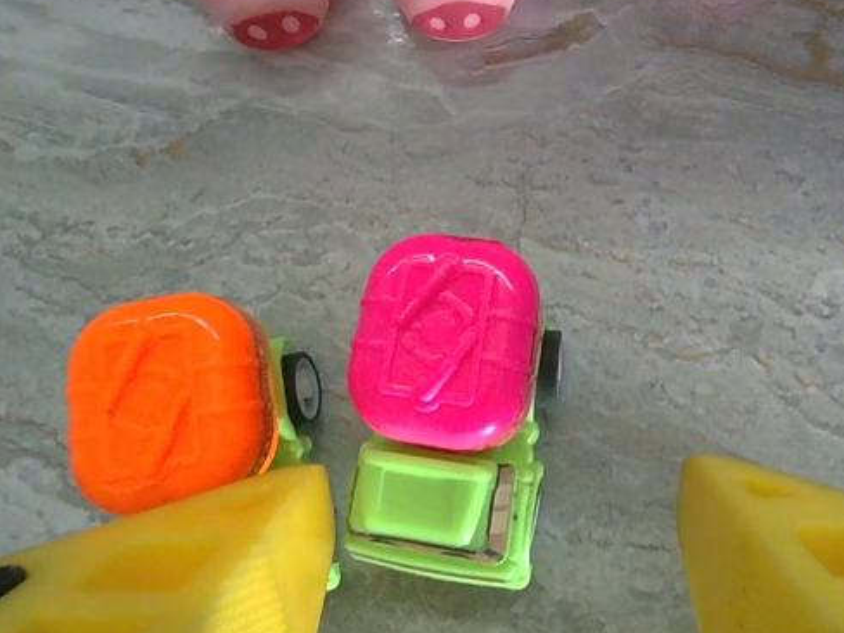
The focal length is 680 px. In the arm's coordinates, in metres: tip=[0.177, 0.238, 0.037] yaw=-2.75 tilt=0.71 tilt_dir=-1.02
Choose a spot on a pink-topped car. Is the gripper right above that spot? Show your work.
Pink-topped car: at (445, 341)
Spot straight below the gripper: (506, 493)
Offset right in the image ≈ -0.006 m
Offset up in the image ≈ 0.020 m
Image right, in the arm's axes = (cos(yaw), sin(yaw)) = (cos(-2.75), sin(-2.75)) = (-0.924, -0.382)
Image up, in the arm's axes = (-sin(yaw), cos(yaw)) = (0.382, -0.924)
Move = offset right × image right + offset up × image up = -0.006 × (-0.924, -0.382) + 0.020 × (0.382, -0.924) = (0.013, -0.016) m
Goal = tip + move = (0.177, 0.238) + (0.013, -0.016) = (0.190, 0.222) m
Length of the move = √(0.013² + (-0.016)²) = 0.021 m
Lined up (within 0.02 m)? 0.021 ≥ 0.02, so no
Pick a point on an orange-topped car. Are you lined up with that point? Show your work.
Orange-topped car: at (170, 393)
Spot straight below the gripper: (506, 493)
Offset right in the image ≈ -0.042 m
Offset up in the image ≈ 0.014 m
Image right, in the arm's axes = (cos(yaw), sin(yaw)) = (cos(-2.75), sin(-2.75)) = (-0.924, -0.382)
Image up, in the arm's axes = (-sin(yaw), cos(yaw)) = (0.382, -0.924)
Move = offset right × image right + offset up × image up = -0.042 × (-0.924, -0.382) + 0.014 × (0.382, -0.924) = (0.044, 0.003) m
Goal = tip + move = (0.177, 0.238) + (0.044, 0.003) = (0.221, 0.241) m
Length of the move = √(0.044² + 0.003²) = 0.044 m
Lined up (within 0.02 m)? 0.044 ≥ 0.02, so no
